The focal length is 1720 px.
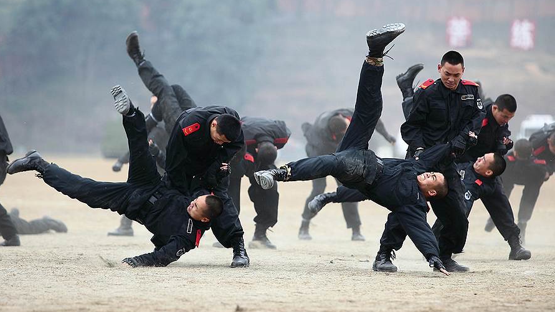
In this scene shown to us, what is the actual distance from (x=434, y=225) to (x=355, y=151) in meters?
3.89

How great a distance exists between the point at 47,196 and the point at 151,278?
2821 cm

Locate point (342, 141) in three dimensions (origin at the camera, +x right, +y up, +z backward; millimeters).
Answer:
(633, 139, -16593)

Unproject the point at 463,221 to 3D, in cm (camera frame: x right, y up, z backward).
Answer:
(181, -64, -1669)

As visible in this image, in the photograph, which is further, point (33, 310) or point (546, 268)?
point (546, 268)

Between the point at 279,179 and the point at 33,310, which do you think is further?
the point at 279,179

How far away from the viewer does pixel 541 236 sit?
30138mm

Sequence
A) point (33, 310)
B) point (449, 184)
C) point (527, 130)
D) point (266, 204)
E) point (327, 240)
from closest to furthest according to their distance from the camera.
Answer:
point (33, 310), point (449, 184), point (266, 204), point (327, 240), point (527, 130)

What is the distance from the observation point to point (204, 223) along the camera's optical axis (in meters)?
16.2

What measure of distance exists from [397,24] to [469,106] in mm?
1325

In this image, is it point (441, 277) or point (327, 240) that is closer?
point (441, 277)

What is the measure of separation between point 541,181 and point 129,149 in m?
11.6

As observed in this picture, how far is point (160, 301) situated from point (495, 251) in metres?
12.2

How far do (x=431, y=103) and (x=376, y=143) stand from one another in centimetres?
4611

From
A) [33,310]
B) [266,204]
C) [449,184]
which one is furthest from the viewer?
[266,204]

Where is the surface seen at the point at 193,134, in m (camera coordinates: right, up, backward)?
(-0.80, 0.20, -16.30)

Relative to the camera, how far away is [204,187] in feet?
55.8

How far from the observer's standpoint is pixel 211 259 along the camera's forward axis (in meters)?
18.9

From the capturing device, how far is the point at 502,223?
65.8ft

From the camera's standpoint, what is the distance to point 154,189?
1669 cm

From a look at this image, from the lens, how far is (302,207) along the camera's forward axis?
40906 mm

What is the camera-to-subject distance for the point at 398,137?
7268cm

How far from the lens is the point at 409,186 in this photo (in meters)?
16.1
